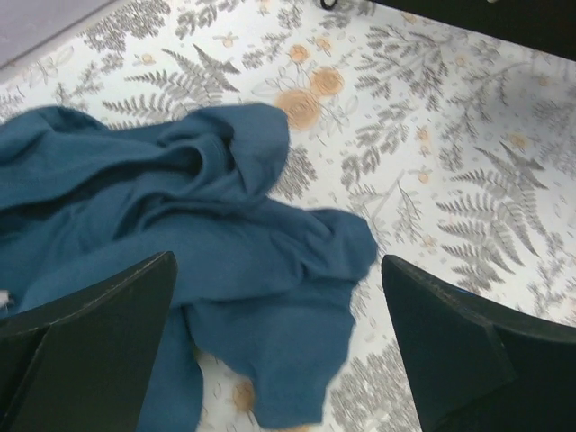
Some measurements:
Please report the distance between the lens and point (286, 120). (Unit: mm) 208 millimetres.
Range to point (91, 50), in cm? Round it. 31 centimetres.
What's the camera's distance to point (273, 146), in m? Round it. 0.20 metres.
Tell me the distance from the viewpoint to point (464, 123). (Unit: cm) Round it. 33 centimetres.
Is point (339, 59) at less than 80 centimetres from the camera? Yes.
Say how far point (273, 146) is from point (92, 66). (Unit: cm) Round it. 21 centimetres.
